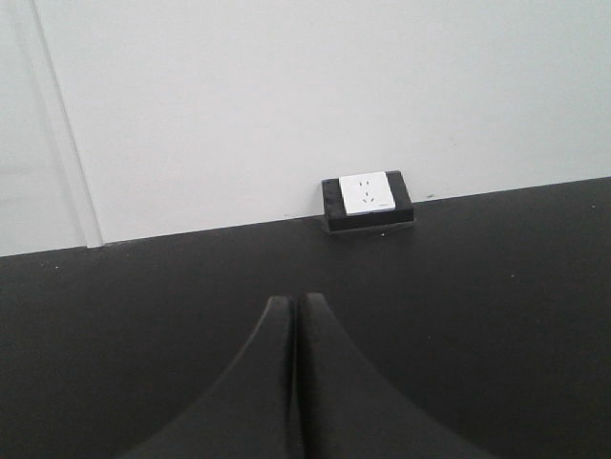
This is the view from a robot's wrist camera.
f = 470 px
Input: Which is farther from the spot the photo was taken from, point (89, 202) or point (436, 437)?
Output: Point (89, 202).
Input: how about the white wall @ (286, 95), is it farther than 50 centimeters from the camera
(Y/N)
Output: Y.
Input: Is point (368, 235) more than 200 centimeters from where the picture was taken? (Y/N)
Output: N.
Input: Estimate the distance between the camera and point (335, 85).
Output: 81.1 centimeters.
Input: Checking: how far is point (87, 87) from my camera right now?
Output: 78.3 centimeters.
Input: the depth at point (461, 342)?
Output: 48.0 centimeters.
Input: How far apart, point to point, are point (436, 437) and point (461, 342)?
Output: 45.6 centimeters.
